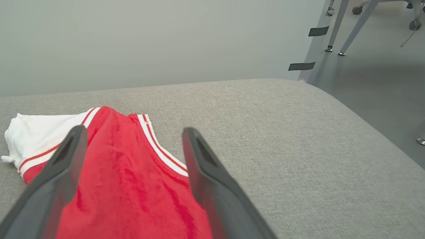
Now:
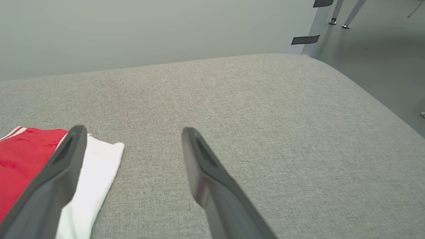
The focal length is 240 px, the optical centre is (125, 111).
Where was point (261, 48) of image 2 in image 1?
[260, 73]
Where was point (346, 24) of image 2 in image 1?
[342, 51]
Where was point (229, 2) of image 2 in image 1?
[229, 29]
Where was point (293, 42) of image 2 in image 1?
[290, 68]
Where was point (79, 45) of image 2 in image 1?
[85, 64]
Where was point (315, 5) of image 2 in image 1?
[310, 34]
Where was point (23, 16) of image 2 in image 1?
[34, 36]
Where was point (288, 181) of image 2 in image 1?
[285, 199]
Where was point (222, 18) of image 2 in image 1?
[222, 44]
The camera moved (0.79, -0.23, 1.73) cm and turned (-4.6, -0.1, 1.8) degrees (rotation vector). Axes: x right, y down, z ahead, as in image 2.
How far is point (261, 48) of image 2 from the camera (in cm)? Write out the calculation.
In image 1: (260, 73)
Lens distortion: small
Without the rotation = (260, 73) rotated by (4.6, 0.1, -1.8) degrees = (261, 49)
Shift in y = 49 − 48 = 1 px, too small to triangulate
Estimated depth ≈ 62.0 cm
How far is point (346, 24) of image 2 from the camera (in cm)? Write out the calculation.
In image 1: (342, 51)
Lens distortion: too large to triangulate
Estimated depth ≈ 136.7 cm
